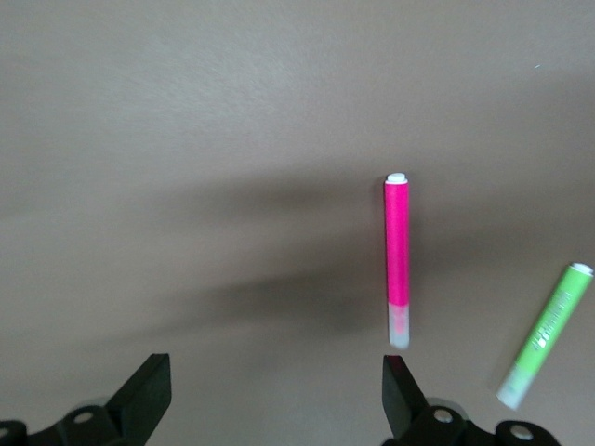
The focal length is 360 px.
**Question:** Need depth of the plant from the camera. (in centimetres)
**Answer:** I can't answer that: there isn't a plant in the photo.

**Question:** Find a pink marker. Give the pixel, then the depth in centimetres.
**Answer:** (397, 259), 25.9 centimetres

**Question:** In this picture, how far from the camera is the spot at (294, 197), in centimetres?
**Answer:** ~24.8 centimetres.

